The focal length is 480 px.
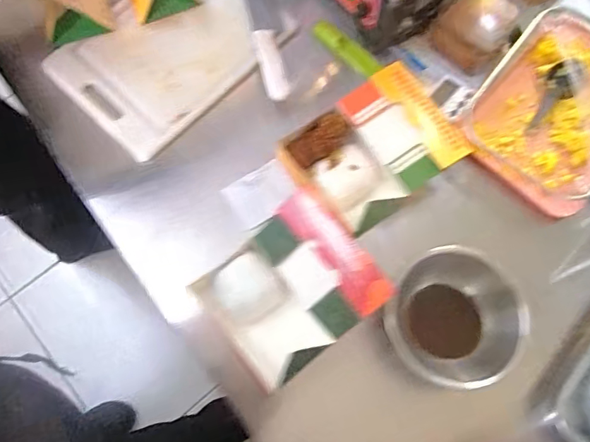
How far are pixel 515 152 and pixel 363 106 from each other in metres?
0.253

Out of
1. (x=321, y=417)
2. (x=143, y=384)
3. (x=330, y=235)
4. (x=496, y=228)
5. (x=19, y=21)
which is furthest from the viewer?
(x=143, y=384)

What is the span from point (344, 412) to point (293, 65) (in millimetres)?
720

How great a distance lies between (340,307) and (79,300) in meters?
1.293

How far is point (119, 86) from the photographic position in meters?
0.769

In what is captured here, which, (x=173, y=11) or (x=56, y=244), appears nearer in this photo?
(x=173, y=11)

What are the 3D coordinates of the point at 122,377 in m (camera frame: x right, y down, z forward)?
(-0.589, 0.537, 1.657)

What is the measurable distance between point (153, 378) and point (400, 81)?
4.467 feet

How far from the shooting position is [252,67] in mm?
790

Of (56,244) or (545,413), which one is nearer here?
(545,413)

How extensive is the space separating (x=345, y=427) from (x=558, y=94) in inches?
29.69

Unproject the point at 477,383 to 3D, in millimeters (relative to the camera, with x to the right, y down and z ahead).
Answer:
(222, 198, 591)

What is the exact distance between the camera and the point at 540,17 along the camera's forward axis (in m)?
0.775

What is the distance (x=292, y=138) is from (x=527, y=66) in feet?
1.345

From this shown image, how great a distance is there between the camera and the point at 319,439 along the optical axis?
1031mm

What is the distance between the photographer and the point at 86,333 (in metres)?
1.645

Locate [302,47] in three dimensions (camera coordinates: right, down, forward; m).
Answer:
(0.013, -0.297, 0.828)

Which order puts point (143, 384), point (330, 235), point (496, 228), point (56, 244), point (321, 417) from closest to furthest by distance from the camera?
point (330, 235) → point (496, 228) → point (321, 417) → point (56, 244) → point (143, 384)

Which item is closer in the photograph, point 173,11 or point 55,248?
point 173,11

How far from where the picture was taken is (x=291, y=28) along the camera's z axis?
814 mm

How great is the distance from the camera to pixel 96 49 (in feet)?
2.577

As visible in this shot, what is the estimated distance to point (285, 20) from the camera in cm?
81.3

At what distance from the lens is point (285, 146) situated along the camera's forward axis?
74.3 cm
